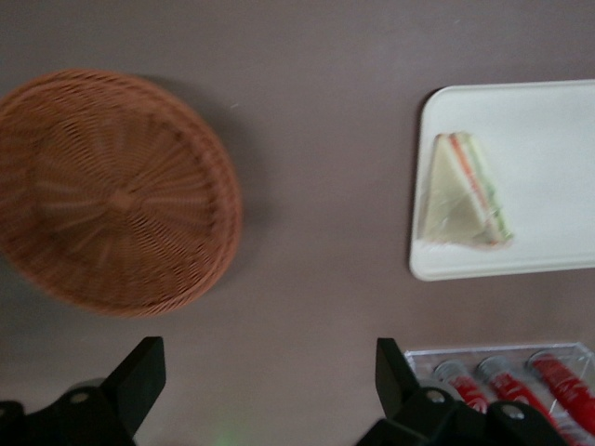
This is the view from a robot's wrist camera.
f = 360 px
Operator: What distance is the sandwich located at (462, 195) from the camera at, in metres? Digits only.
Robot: 0.485
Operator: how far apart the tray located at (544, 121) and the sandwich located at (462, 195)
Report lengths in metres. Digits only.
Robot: 0.133
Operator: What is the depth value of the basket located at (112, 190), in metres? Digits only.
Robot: 0.438
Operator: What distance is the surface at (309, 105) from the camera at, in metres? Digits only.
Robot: 0.430
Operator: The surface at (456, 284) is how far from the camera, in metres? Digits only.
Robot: 0.544
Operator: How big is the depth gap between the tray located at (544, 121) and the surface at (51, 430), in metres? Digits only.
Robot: 0.361
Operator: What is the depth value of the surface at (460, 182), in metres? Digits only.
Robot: 0.478
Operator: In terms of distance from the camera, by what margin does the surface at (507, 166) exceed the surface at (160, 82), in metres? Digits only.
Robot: 0.068
